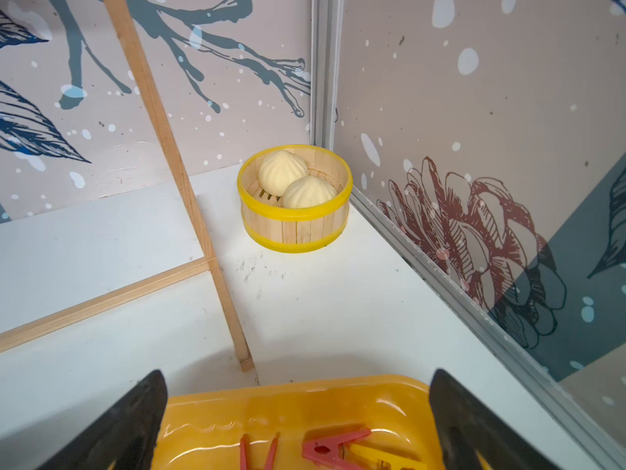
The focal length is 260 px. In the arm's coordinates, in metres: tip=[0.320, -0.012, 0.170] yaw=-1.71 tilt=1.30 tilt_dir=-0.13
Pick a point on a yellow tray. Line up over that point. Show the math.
Yellow tray: pixel (284, 403)
Where the gripper would land: below the picture
Offset right in the picture ≈ -0.009 m
Offset up in the picture ≈ 0.028 m
Picture right, in the arm's axes = (cos(yaw), sin(yaw)) = (cos(-1.71), sin(-1.71)) = (-0.139, -0.990)
Picture up, in the arm's axes = (-sin(yaw), cos(yaw)) = (0.990, -0.139)
Move = offset right * picture right + offset up * picture up = -0.009 * (-0.139, -0.990) + 0.028 * (0.990, -0.139) = (0.029, 0.005) m
Target = tip + move = (0.320, -0.012) + (0.029, 0.005) = (0.349, -0.007) m
Length of the move = sqrt(0.029^2 + 0.005^2) = 0.029 m
Lined up before the move (within 0.02 m)? 0.029 >= 0.02, so no
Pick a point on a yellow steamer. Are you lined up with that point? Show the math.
Yellow steamer: pixel (294, 203)
Where the gripper would land: below the picture
Offset right in the picture ≈ -0.004 m
Offset up in the picture ≈ 0.236 m
Picture right, in the arm's axes = (cos(yaw), sin(yaw)) = (cos(-1.71), sin(-1.71)) = (-0.139, -0.990)
Picture up, in the arm's axes = (-sin(yaw), cos(yaw)) = (0.990, -0.139)
Move = offset right * picture right + offset up * picture up = -0.004 * (-0.139, -0.990) + 0.236 * (0.990, -0.139) = (0.234, -0.029) m
Target = tip + move = (0.320, -0.012) + (0.234, -0.029) = (0.554, -0.041) m
Length of the move = sqrt(0.234^2 + (-0.029)^2) = 0.236 m
Lined up (within 0.02 m)? 0.236 >= 0.02, so no
